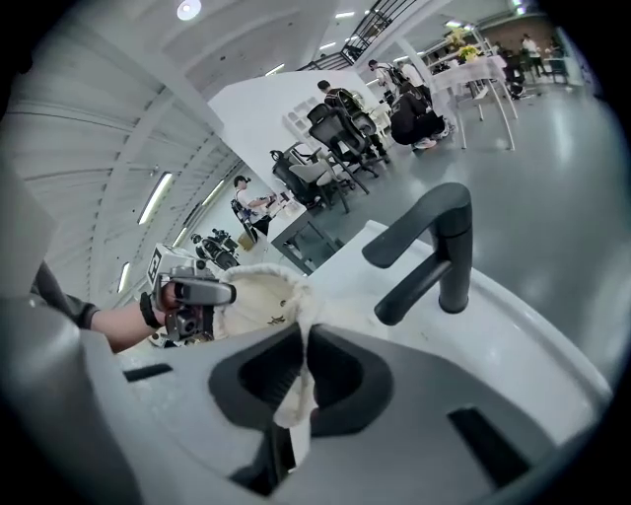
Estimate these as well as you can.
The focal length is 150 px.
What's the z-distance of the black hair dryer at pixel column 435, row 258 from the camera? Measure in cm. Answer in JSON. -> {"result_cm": 11.5}
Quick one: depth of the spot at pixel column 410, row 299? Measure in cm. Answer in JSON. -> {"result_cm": 11.5}
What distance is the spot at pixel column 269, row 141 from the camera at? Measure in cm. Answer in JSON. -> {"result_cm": 274.7}
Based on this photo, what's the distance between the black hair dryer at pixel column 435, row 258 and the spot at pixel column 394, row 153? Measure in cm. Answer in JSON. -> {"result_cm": 269.6}
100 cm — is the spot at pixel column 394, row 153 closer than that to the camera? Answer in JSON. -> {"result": false}
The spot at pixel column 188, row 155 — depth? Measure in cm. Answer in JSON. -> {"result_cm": 222.9}
